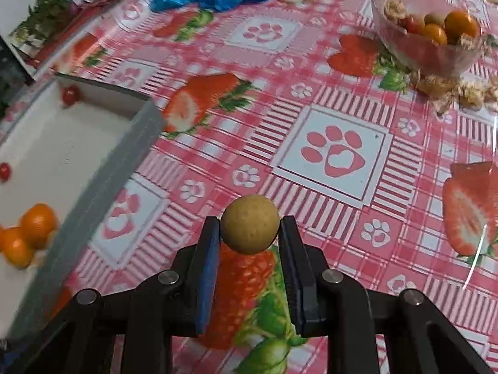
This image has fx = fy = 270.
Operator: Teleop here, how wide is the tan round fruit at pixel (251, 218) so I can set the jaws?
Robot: 2.6 cm
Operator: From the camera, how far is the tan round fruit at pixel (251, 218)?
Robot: 11.7 cm
